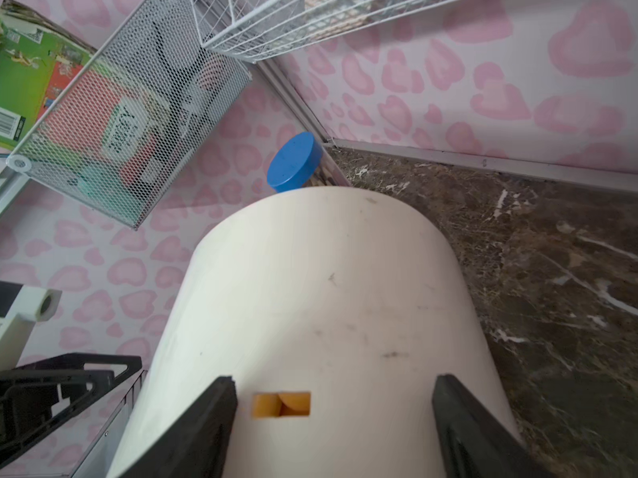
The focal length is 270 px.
By my estimate, pixel x=52, y=15 is forty-four centimetres from the camera.
By my estimate, pixel x=60, y=250 is fifty-five centimetres from the camera.
By my estimate, the white wall at pixel x=581, y=88 is twenty-four centimetres from the camera.
By my estimate, pixel x=248, y=173 is sixty-eight centimetres from the camera.
By my estimate, pixel x=284, y=204 is fifteen centimetres from the camera.
By my estimate, pixel x=615, y=342 is twenty-one centimetres from the camera.
